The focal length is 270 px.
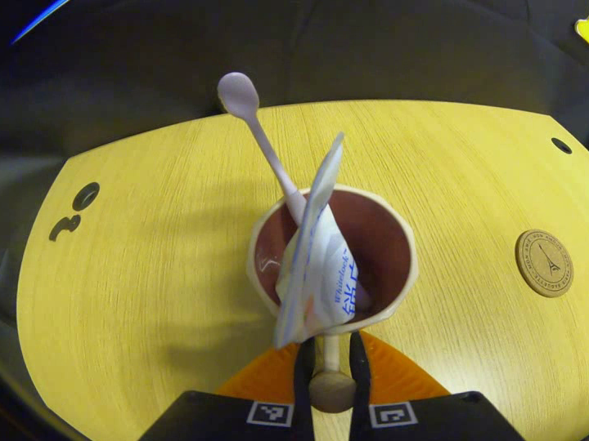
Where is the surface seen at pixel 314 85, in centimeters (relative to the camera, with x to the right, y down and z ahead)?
(2.1, -22.0, 33.0)

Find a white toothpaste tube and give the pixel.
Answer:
(315, 273)

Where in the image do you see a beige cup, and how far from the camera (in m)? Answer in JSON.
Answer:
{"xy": [394, 231], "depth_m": 0.135}

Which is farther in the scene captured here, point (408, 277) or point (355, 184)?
point (355, 184)

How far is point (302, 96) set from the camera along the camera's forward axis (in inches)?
13.76

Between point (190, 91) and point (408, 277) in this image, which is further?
point (190, 91)

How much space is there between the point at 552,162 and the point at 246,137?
501mm

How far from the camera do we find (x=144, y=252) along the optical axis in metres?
0.235

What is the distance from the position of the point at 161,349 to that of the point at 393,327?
193 mm

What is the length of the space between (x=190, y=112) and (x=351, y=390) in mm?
410

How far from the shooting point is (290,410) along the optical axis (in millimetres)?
63

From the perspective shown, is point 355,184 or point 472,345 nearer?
point 472,345

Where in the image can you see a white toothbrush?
[258, 133]

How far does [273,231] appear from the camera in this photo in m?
0.142

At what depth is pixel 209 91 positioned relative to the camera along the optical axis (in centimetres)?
31.4

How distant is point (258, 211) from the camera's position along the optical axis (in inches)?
10.08

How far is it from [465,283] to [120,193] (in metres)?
0.408

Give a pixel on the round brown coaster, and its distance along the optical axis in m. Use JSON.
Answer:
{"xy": [544, 263], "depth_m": 0.184}

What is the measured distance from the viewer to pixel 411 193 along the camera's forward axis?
25.6 cm

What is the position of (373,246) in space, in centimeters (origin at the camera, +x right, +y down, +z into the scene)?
(4.9, 1.9, 15.8)

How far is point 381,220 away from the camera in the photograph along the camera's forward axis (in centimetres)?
14.4
